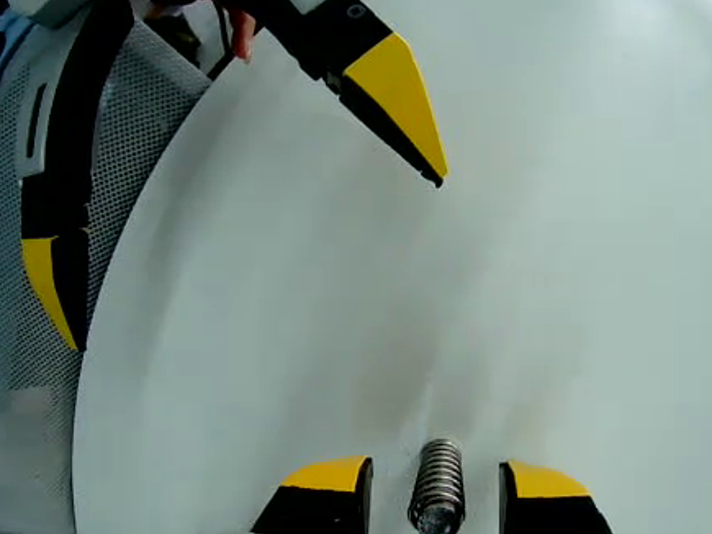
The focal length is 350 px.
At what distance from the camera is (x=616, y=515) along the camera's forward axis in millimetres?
93

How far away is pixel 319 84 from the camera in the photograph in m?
0.173

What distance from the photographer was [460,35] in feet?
0.532

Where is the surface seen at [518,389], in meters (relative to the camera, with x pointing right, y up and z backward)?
(0.063, -0.048, -0.120)

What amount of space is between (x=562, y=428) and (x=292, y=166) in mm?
171

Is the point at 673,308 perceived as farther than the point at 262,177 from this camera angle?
No

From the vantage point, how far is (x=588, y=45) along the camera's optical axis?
0.144m

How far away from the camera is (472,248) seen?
136 millimetres

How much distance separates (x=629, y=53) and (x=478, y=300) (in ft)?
0.634

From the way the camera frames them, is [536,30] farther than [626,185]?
Yes

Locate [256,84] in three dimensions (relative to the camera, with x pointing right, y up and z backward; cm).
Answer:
(-6.6, 11.1, -18.6)

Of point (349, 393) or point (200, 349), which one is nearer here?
point (349, 393)

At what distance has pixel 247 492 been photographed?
0.137 metres

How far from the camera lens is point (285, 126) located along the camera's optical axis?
0.563 ft

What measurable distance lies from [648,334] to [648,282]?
0.024 metres

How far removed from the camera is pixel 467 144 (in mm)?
146

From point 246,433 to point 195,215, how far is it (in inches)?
4.45

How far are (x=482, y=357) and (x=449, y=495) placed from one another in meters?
0.061

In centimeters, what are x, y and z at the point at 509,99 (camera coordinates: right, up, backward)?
(7.2, 8.6, -14.6)

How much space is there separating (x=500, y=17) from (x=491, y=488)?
0.255m

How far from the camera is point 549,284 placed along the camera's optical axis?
0.410 ft
